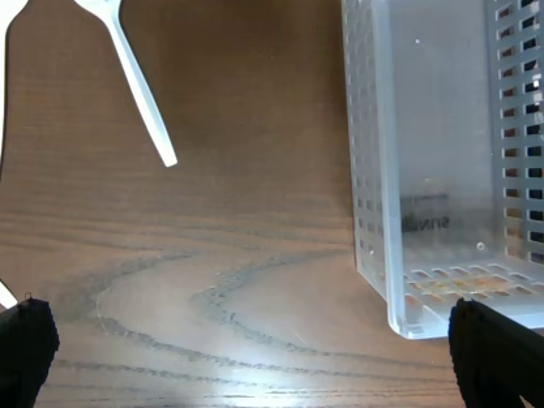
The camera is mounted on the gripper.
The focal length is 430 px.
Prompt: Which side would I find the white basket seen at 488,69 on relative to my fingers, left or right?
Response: That's right.

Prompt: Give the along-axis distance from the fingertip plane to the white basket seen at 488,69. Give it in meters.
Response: Around 0.235 m to go.

